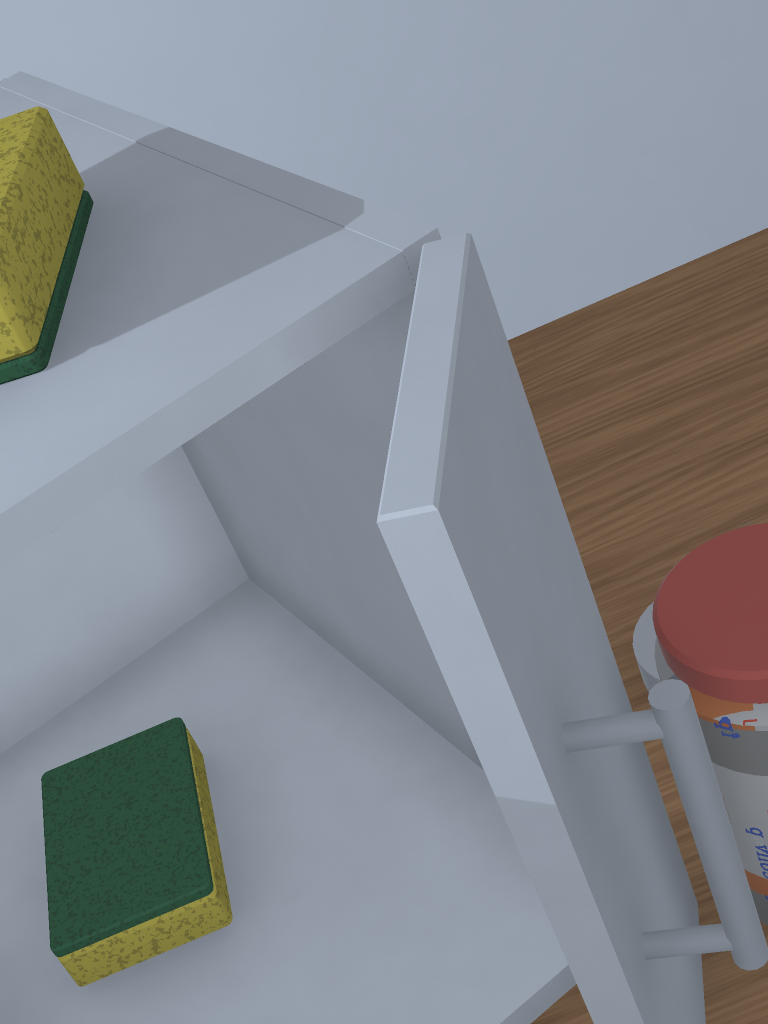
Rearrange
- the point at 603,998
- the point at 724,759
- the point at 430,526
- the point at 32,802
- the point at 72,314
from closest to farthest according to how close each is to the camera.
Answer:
1. the point at 430,526
2. the point at 603,998
3. the point at 72,314
4. the point at 724,759
5. the point at 32,802

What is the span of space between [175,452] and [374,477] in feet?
0.811

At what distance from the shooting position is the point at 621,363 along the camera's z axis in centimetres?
90.1

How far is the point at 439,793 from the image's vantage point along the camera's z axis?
67.0cm

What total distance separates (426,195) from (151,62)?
21.0cm

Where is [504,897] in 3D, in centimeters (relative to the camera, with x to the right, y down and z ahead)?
(4.8, 15.3, 61.5)

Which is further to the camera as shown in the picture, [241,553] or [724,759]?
[241,553]

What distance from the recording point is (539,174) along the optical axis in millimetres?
1083

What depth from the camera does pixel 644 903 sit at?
480 millimetres

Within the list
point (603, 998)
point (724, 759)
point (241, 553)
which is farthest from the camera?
point (241, 553)

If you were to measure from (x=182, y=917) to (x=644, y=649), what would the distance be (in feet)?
0.757

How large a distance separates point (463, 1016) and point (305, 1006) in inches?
2.62

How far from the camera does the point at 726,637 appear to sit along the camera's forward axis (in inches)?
19.84

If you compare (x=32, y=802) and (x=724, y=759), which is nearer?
(x=724, y=759)

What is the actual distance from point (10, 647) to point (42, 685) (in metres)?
0.030

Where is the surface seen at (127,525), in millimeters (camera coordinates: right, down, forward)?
(-130, 7, 783)

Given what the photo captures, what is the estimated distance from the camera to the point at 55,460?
0.398m

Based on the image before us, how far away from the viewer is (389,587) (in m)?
0.626

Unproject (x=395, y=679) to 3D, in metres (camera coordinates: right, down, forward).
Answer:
(0.005, 0.076, 0.705)

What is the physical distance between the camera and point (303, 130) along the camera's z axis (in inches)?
40.39

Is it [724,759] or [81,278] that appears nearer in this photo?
[81,278]

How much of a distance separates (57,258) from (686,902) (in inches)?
12.56

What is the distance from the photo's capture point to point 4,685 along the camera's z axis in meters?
0.778
